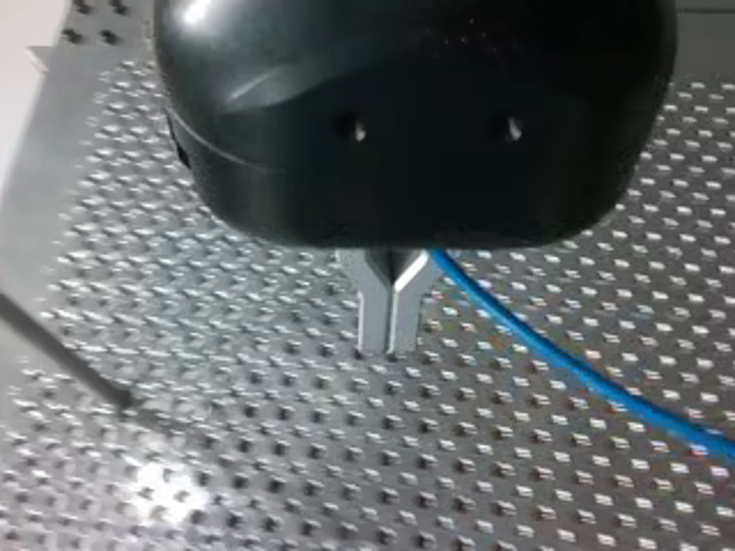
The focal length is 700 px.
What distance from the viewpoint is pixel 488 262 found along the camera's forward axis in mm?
432

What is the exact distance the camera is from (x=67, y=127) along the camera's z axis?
492 millimetres

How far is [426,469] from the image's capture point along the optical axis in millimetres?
379

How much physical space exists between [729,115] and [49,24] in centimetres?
50.1

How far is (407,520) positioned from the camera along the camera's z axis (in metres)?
0.368

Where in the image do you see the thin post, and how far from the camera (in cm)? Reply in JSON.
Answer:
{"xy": [40, 334], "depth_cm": 31.0}

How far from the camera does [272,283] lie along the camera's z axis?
1.415ft

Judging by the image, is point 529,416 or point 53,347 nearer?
point 53,347

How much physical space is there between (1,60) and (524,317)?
0.435m

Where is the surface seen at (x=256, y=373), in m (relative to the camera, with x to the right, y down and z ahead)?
(-0.065, 0.057, 0.405)

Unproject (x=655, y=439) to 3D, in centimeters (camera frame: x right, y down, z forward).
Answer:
(15.4, 8.8, 37.9)

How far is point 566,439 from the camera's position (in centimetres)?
38.1

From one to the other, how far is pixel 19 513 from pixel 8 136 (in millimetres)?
268

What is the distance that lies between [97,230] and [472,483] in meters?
0.283

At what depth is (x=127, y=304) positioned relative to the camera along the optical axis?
0.428 metres

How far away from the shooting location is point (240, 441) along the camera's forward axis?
38.6 cm

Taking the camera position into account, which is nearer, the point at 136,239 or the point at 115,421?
the point at 115,421

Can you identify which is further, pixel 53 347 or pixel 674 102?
pixel 674 102
